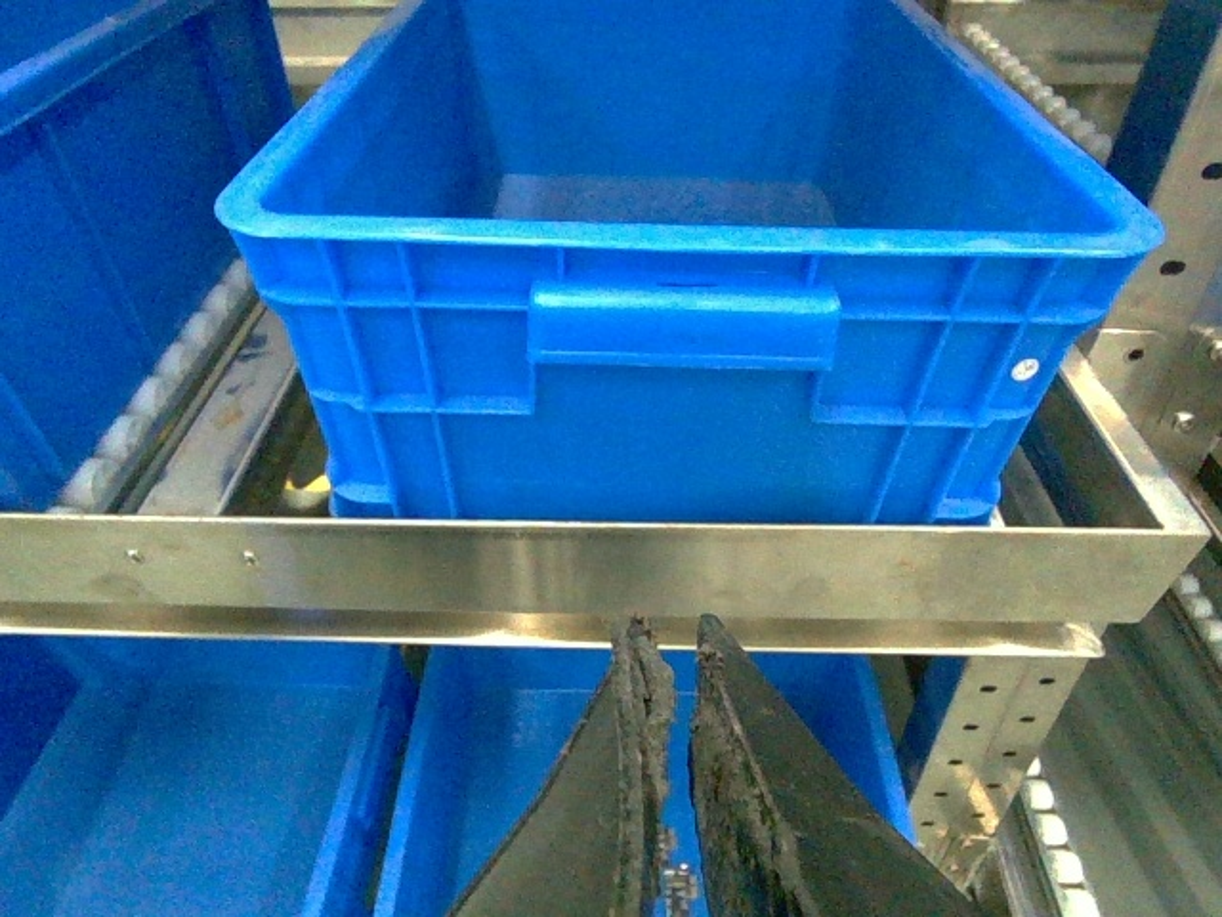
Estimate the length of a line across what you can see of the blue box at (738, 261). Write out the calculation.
True size: about 30.6 cm
Opposite edges: (249, 261), (1137, 261)
Apparent size = 1137 - 249 = 888 px
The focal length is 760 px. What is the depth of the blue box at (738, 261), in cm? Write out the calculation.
Distance from the camera = focal length * true size / apparent size = 760 * 30.6 / 888 = 26.2 cm
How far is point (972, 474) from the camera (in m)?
0.34
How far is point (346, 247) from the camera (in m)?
0.26
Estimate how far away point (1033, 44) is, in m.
1.13
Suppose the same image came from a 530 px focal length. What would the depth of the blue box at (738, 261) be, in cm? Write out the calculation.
Distance from the camera = focal length * true size / apparent size = 530 * 30.6 / 888 = 18.3 cm
